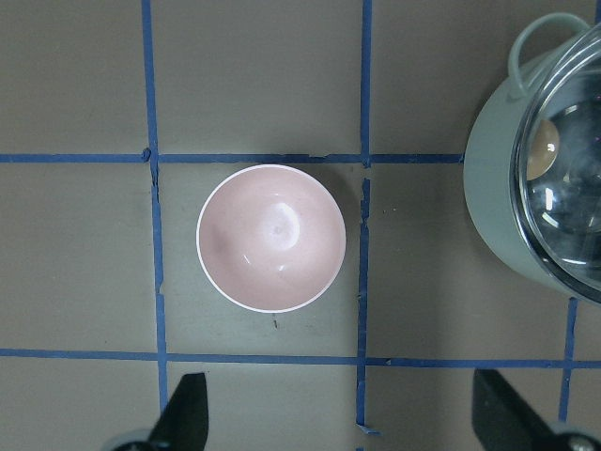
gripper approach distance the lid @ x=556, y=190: 290 mm
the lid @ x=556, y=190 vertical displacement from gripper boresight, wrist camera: up by 65 mm
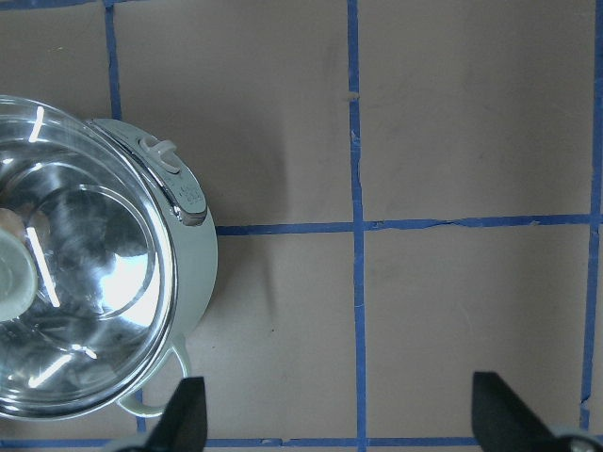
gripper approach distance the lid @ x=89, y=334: 253 mm
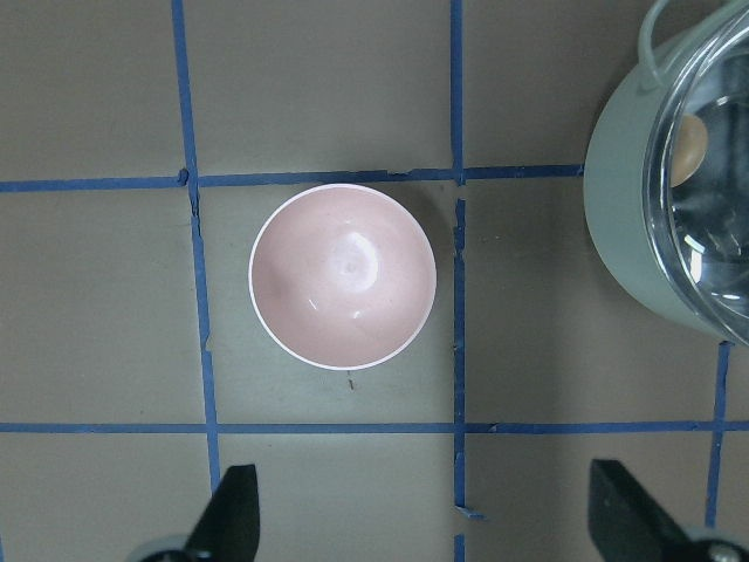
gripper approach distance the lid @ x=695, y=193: 285 mm
